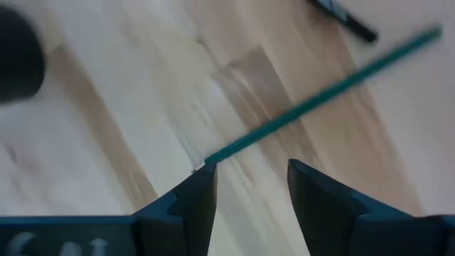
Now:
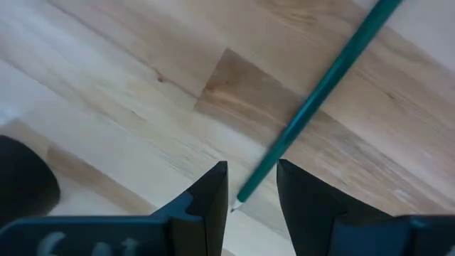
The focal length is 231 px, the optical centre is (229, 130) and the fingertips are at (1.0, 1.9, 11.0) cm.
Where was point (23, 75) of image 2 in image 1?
out of view
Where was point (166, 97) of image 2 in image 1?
[195, 55]
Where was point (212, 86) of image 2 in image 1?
[234, 65]
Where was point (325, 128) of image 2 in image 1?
[297, 136]
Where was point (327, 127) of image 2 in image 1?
[298, 135]
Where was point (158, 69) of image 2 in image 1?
[203, 33]
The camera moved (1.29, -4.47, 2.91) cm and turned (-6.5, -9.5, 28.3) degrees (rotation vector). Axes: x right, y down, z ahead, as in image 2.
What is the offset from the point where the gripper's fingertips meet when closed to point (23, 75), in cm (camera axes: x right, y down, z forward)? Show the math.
Same point in image 1: out of view, so can't triangulate
Depth ≈ 17.6 cm
Right of the camera ≈ -16.0 cm
Down from the camera ≈ -4.2 cm
From the fingertips = (right, down, depth) - fingertips = (-16.0, -4.2, 17.6) - (1.0, 1.9, 11.0) = (-17.0, -6.1, 6.6) cm
Between the fingers? no
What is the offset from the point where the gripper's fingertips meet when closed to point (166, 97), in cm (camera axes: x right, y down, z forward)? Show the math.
Same point in image 1: (195, 55)
Lens distortion: small
Corrected for the turn = (195, 55) rotated by (6.5, 9.5, -28.3) degrees = (193, 45)
Shift in y = 45 - 97 = -52 px
Pixels from centre = 45 - 130 = -85 px
Depth = (focal length · move down - pixels from centre · move ahead) / shift = (231 · (-4.47) - (-85) · 2.91) / (-52) = (-1032.57 - (-247.35)) / (-52) = -785.22 / (-52) = 15.1 cm
Right of the camera = (x - centre x) · depth / focal length = (166 - 229) · 15.1 / 231 = -4.1 cm
Down from the camera = (y - centre y) · depth / focal length = (97 - 130) · 15.1 / 231 = -2.2 cm
From the fingertips = (right, down, depth) - fingertips = (-4.1, -2.2, 15.1) - (1.0, 1.9, 11.0) = (-5.1, -4.1, 4.1) cm
Between the fingers? no
